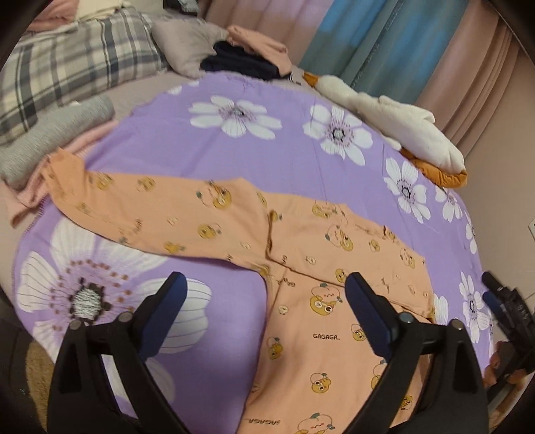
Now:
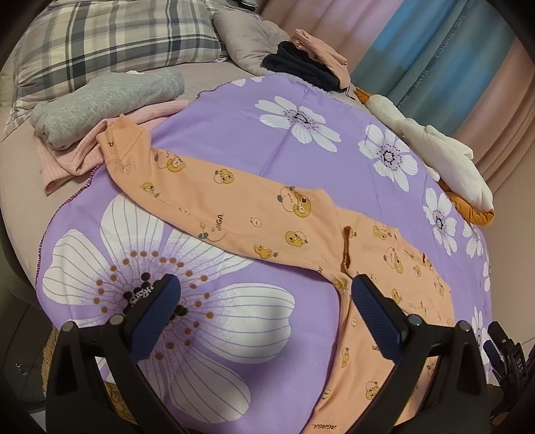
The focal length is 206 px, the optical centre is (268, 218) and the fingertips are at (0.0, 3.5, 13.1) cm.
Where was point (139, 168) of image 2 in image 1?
[76, 192]
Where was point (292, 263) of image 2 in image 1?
[199, 255]
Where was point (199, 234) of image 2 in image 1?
[120, 240]
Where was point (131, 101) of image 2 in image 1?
[66, 134]
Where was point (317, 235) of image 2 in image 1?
[237, 225]
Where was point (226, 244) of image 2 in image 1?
[142, 245]
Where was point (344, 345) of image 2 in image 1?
[270, 335]
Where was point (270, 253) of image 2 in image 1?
[177, 248]
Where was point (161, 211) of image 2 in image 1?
[92, 225]
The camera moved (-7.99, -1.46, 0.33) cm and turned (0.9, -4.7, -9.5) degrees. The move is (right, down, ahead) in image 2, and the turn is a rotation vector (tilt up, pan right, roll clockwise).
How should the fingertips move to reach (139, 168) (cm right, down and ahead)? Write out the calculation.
Same point in image 1: (76, 192)
Lens distortion: too large to triangulate
Estimated depth ≈ 19.2 cm
Right of the camera ≈ -14.3 cm
Down from the camera ≈ -5.5 cm
From the fingertips = (right, down, depth) − fingertips = (-14.3, -5.5, 19.2) − (0.0, 3.5, 13.1) = (-14.3, -9.0, 6.1) cm
Is that point where the fingertips would close? no
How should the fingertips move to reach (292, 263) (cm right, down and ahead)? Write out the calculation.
Same point in image 1: (199, 255)
Lens distortion: small
With the camera's turn undone = (199, 255) rotated by (-0.9, 4.7, 9.5) degrees = (212, 247)
Parallax in x = 212 − 292 = -80 px
Pixels from centre = 212 − 268 = -56 px
Depth = (focal length × move right − pixels from centre × move ahead) / parallax = (206 × (-7.99) − (-56) × 0.33) / (-80) = (-1645.94 − (-18.48)) / (-80) = -1627.46 / (-80) = 20.3 cm
Right of the camera = (x − centre x) × depth / focal length = (292 − 268) × 20.3 / 206 = 2.4 cm
Down from the camera = (y − centre y) × depth / focal length = (263 − 218) × 20.3 / 206 = 4.4 cm
From the fingertips = (right, down, depth) − fingertips = (2.4, 4.4, 20.3) − (0.0, 3.5, 13.1) = (2.4, 0.9, 7.2) cm
Is that point where the fingertips would close? no
